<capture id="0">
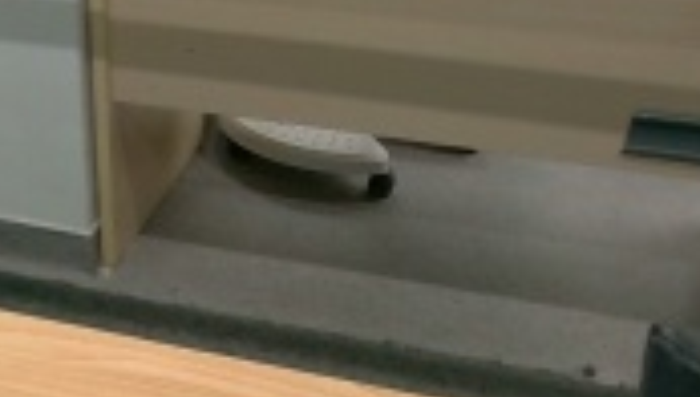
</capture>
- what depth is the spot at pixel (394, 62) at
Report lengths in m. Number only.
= 1.35
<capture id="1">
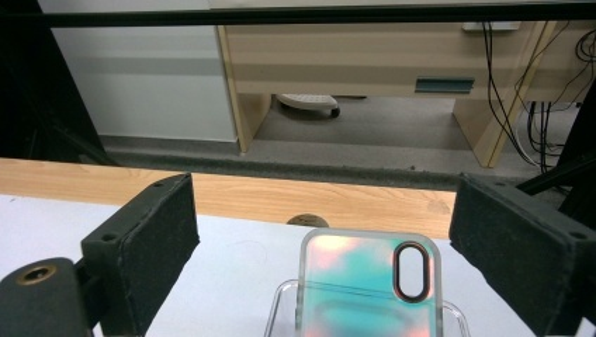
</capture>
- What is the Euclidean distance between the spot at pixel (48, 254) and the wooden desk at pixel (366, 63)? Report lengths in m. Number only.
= 1.18
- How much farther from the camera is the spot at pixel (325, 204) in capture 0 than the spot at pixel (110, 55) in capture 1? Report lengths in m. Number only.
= 0.52
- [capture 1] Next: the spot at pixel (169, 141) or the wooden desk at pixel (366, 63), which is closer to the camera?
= wooden desk at pixel (366, 63)
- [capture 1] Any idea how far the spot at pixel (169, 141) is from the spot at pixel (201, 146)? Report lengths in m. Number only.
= 0.18
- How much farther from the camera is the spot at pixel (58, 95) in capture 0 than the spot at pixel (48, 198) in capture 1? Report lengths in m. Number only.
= 1.03
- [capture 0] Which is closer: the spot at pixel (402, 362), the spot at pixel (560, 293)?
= spot at pixel (402, 362)
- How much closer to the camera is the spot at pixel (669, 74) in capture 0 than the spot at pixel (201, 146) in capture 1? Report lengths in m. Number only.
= 0.29
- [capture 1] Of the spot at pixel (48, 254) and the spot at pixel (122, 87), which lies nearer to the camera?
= spot at pixel (48, 254)
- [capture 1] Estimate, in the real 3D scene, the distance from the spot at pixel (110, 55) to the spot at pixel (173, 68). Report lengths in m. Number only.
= 0.31
